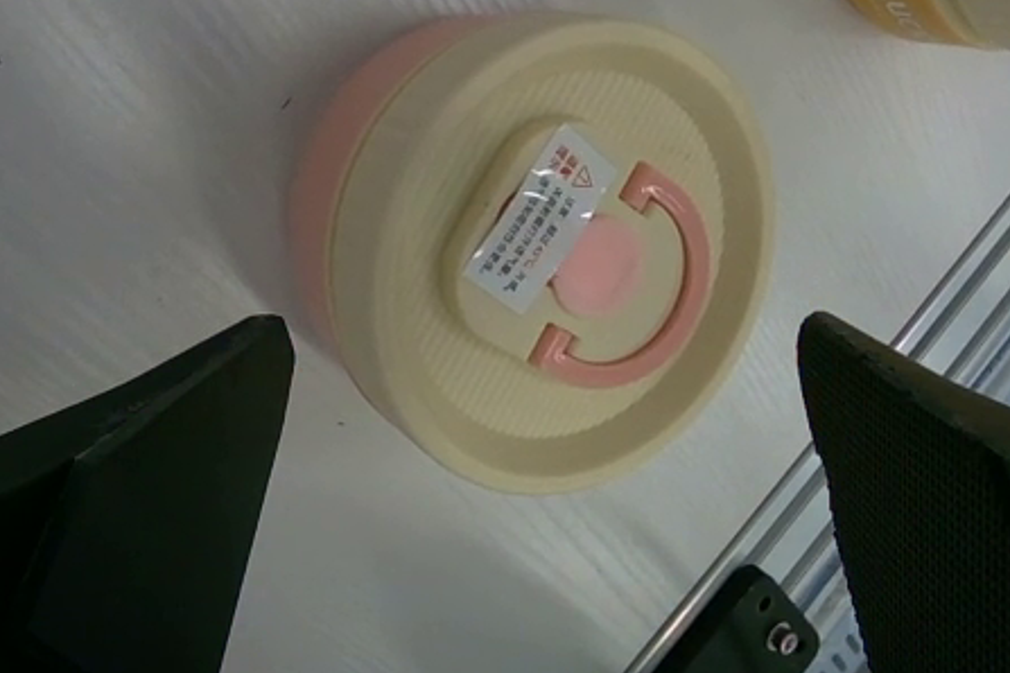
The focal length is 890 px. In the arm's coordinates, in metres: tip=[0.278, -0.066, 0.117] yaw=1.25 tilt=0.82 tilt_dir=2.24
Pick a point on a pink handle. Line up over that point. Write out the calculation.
Pink handle: pixel (647, 188)
Where the gripper would land: (430, 275)
Error right in the picture ≈ 0.056 m
Error up in the picture ≈ 0.013 m
Picture right, in the arm's axes = (cos(yaw), sin(yaw)) = (cos(1.25), sin(1.25)) = (0.315, 0.949)
Picture up, in the arm's axes = (-sin(yaw), cos(yaw)) = (-0.949, 0.315)
Move = error right · picture right + error up · picture up = 0.056 · (0.315, 0.949) + 0.013 · (-0.949, 0.315) = (0.005, 0.057) m
Target = tip + move = (0.278, -0.066) + (0.005, 0.057) = (0.283, -0.009) m
Length of the move = √(0.005² + 0.057²) = 0.057 m
Already lined up (within 0.02 m)? 0.057 ≥ 0.02, so no
